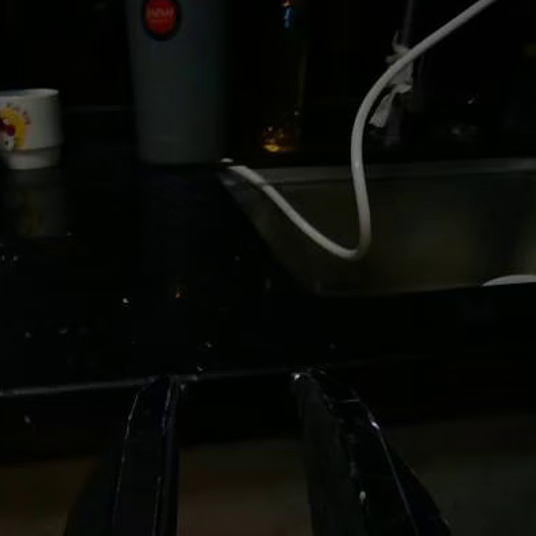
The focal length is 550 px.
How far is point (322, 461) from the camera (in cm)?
9.0
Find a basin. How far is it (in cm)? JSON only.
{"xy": [471, 222], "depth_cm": 74.3}
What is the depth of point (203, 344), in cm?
29.1
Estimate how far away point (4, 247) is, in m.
0.423
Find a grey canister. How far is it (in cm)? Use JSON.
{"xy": [177, 33], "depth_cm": 57.9}
